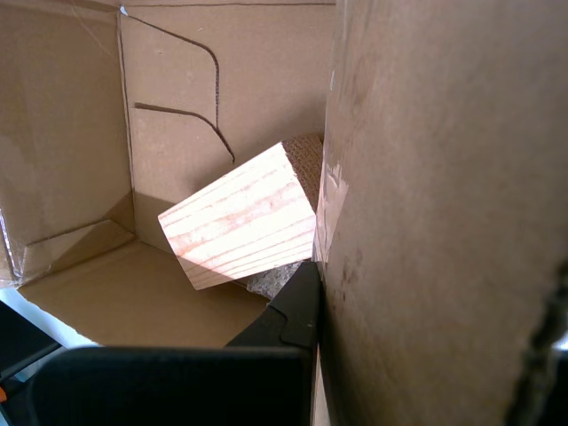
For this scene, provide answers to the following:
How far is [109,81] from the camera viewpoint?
0.269 meters

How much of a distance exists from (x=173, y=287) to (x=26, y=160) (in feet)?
0.445

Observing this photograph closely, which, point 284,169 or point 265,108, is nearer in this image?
point 284,169

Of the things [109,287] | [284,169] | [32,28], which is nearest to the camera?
[284,169]

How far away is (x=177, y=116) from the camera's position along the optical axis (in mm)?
260

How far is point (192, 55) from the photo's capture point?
23.7 centimetres

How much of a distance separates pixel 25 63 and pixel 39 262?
139mm

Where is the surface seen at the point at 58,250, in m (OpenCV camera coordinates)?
(-0.180, 0.025, 0.267)

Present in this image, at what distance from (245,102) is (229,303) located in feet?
0.479

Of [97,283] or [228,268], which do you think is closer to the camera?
[228,268]

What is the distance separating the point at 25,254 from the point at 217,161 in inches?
6.07

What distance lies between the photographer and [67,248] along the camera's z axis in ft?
0.894

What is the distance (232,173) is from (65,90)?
15.3 cm

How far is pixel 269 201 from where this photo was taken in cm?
18.9

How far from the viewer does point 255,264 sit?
0.703 feet

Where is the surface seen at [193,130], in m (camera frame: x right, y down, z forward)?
(-0.071, -0.065, 0.255)

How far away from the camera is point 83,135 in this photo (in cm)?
26.3

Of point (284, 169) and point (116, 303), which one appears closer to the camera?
point (284, 169)

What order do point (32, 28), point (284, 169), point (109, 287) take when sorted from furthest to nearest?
point (109, 287), point (32, 28), point (284, 169)

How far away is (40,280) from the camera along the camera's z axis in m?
0.264

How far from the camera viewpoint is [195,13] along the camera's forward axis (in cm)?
22.7

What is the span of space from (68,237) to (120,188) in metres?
0.057

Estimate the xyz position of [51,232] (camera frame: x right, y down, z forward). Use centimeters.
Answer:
(-17.9, 1.1, 26.0)
